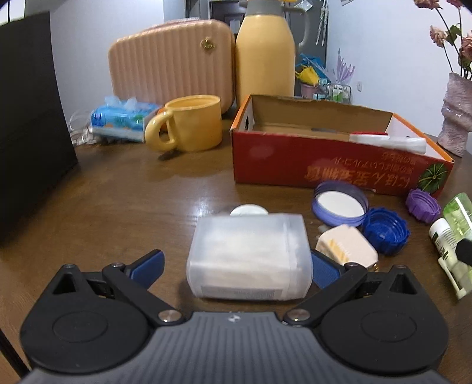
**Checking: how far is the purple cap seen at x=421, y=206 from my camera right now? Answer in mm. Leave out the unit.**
200

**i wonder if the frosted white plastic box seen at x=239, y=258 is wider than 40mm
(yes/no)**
yes

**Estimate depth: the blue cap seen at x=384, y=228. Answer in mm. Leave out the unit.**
193

